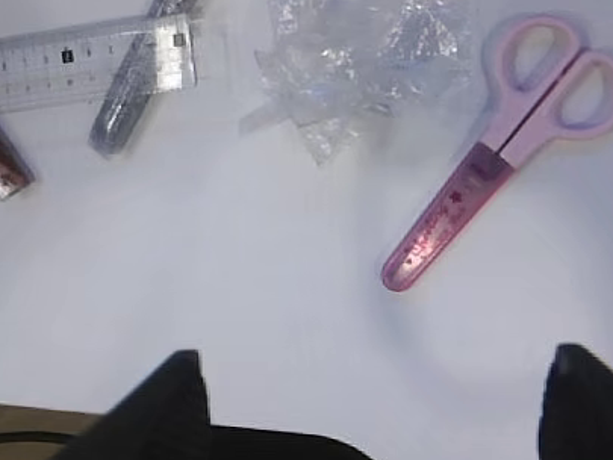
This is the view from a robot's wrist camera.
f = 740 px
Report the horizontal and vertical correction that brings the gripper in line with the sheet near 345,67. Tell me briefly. 7 mm to the left and 2 mm up.
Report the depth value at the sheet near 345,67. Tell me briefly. Its depth is about 302 mm.
